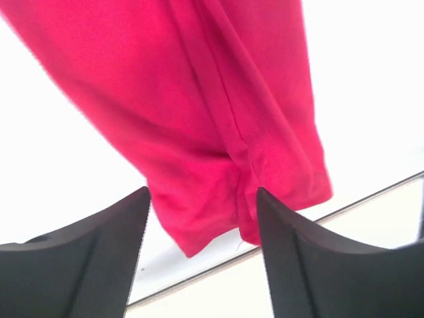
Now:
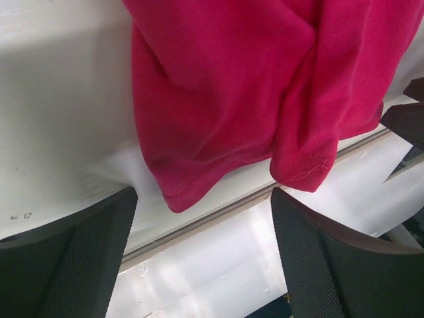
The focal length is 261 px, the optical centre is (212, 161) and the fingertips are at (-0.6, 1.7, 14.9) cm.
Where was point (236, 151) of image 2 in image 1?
[216, 221]
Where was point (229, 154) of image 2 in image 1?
[210, 223]
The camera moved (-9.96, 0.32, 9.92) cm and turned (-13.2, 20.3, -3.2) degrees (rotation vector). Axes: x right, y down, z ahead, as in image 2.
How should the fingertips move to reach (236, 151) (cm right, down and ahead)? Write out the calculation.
Same point in image 1: (216, 221)
Lens distortion: small
With the camera's turn undone = (216, 221) rotated by (13.2, -20.3, 3.2) degrees = (119, 158)
Shift in x = 119 - 236 = -117 px
Pixels from centre = 119 - 212 = -93 px
Depth = (focal length * move right - pixels from centre * move ahead) / shift = (261 * (-9.96) - (-93) * 9.92) / (-117) = (-2599.56 - (-922.56)) / (-117) = -1677 / (-117) = 14.3 cm
Right of the camera = (x - centre x) * depth / focal length = (236 - 212) * 14.3 / 261 = 1.3 cm
Down from the camera = (y - centre y) * depth / focal length = (151 - 161) * 14.3 / 261 = -0.5 cm
From the fingertips = (right, down, depth) - fingertips = (1.3, -0.5, 14.3) - (-0.6, 1.7, 14.9) = (1.9, -2.2, -0.6) cm
Between the fingers? no
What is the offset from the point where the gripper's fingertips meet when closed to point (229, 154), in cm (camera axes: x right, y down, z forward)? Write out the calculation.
Same point in image 1: (210, 223)
Lens distortion: small
With the camera's turn undone = (210, 223) rotated by (13.2, -20.3, 3.2) degrees = (112, 160)
Shift in x = 112 - 229 = -117 px
Pixels from centre = 112 - 212 = -100 px
Depth = (focal length * move right - pixels from centre * move ahead) / shift = (261 * (-9.96) - (-100) * 9.92) / (-117) = (-2599.56 - (-992)) / (-117) = -1607.56 / (-117) = 13.7 cm
Right of the camera = (x - centre x) * depth / focal length = (229 - 212) * 13.7 / 261 = 0.9 cm
Down from the camera = (y - centre y) * depth / focal length = (154 - 161) * 13.7 / 261 = -0.4 cm
From the fingertips = (right, down, depth) - fingertips = (0.9, -0.4, 13.7) - (-0.6, 1.7, 14.9) = (1.5, -2.1, -1.2) cm
Between the fingers? no
